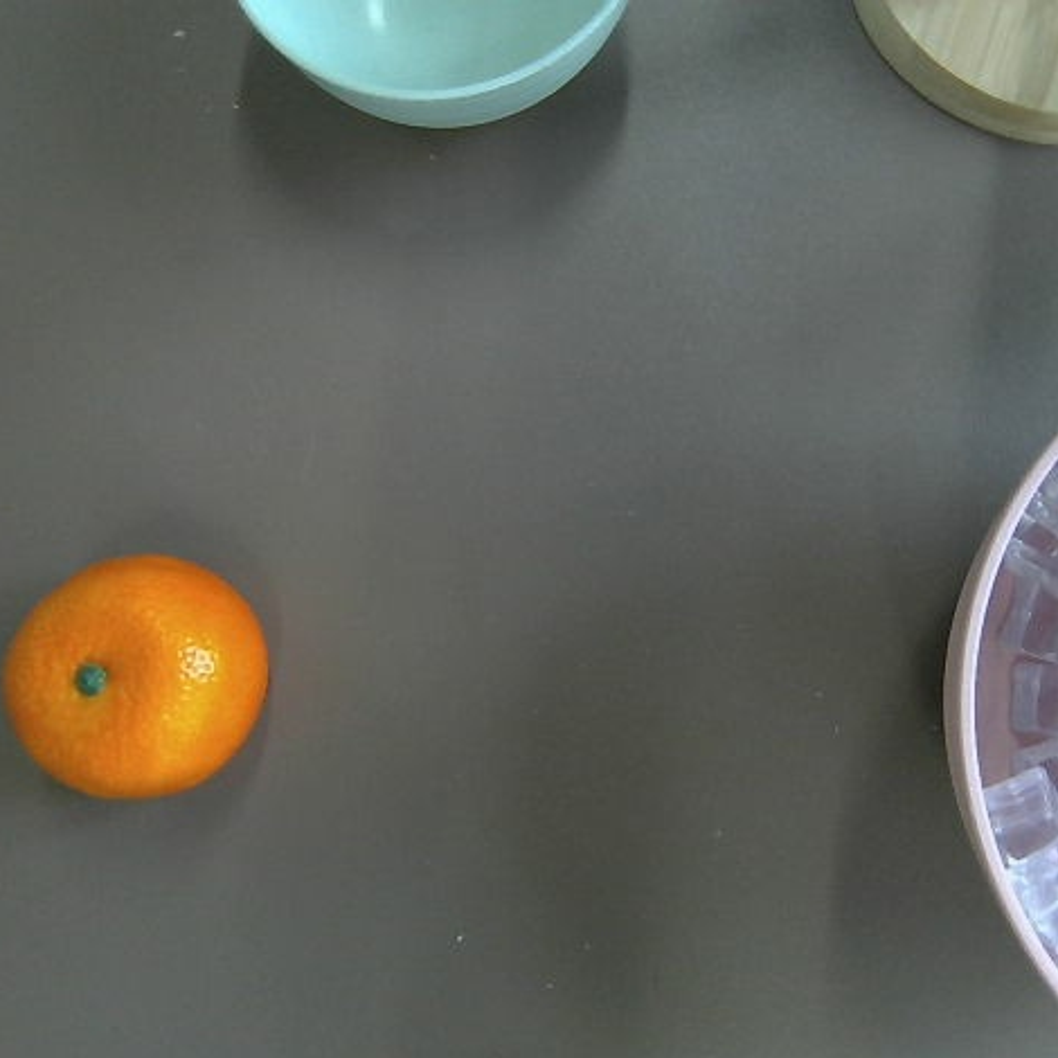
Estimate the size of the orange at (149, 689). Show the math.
Real size ≈ 7.1 cm
Edge pixels: (52, 592), (224, 764)
Size in pixels = sqrt((224 - 52)^2 + (764 - 592)^2) = 243 px
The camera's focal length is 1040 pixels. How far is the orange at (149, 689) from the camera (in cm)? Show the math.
Depth = focal length * real size / size in pixels = 1040 * 7.1 / 243 = 30.4 cm
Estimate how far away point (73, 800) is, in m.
0.34
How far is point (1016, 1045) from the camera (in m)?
0.32
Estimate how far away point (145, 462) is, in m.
0.35
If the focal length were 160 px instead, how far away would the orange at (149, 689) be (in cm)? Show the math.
Depth = focal length * real size / size in pixels = 160 * 7.1 / 243 = 4.7 cm
